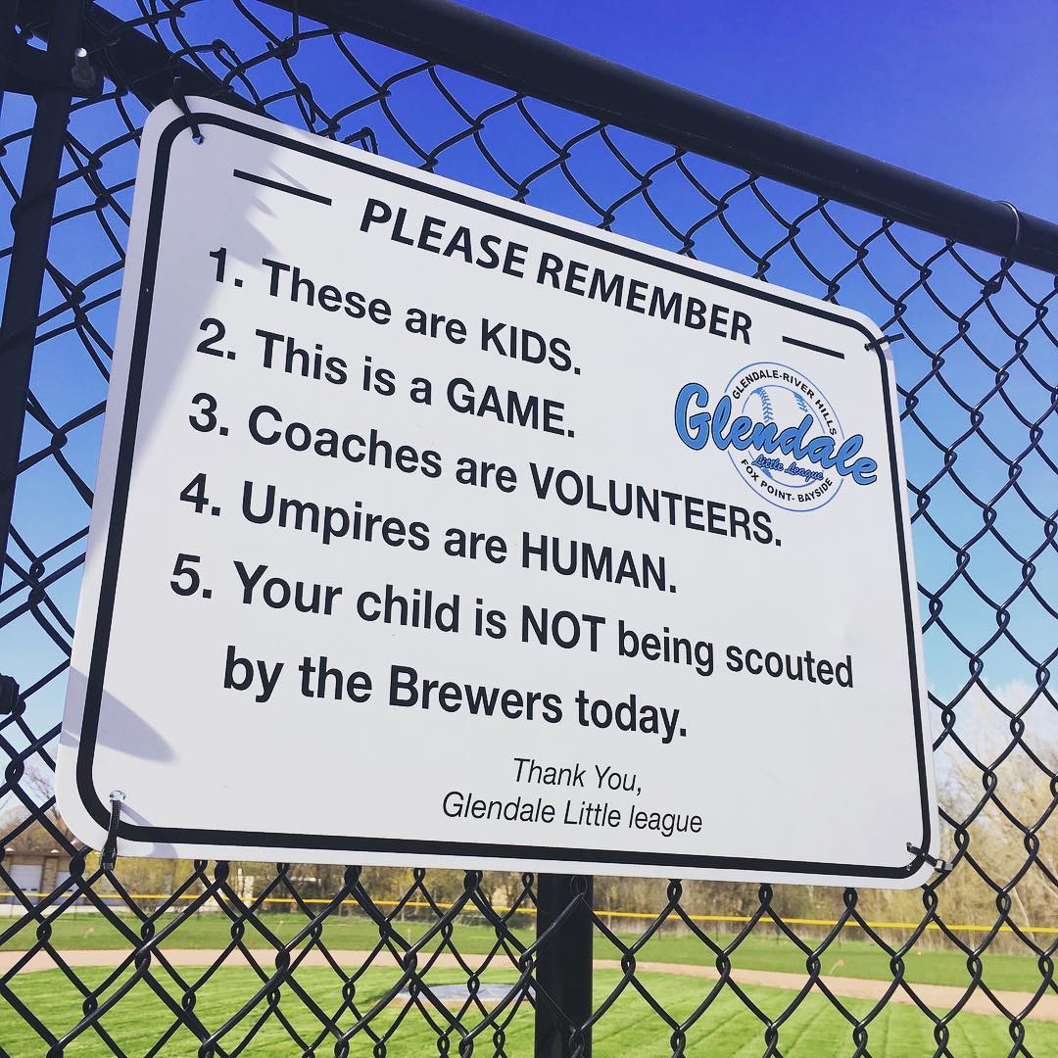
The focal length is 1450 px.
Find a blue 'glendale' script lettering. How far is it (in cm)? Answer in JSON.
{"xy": [765, 435], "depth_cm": 109.9}
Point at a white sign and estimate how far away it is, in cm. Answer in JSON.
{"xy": [485, 544], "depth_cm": 96.5}
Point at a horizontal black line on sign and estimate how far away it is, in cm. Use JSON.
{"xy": [280, 186], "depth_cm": 98.3}
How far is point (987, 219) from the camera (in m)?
1.276
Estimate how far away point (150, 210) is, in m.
0.941
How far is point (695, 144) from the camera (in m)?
1.148
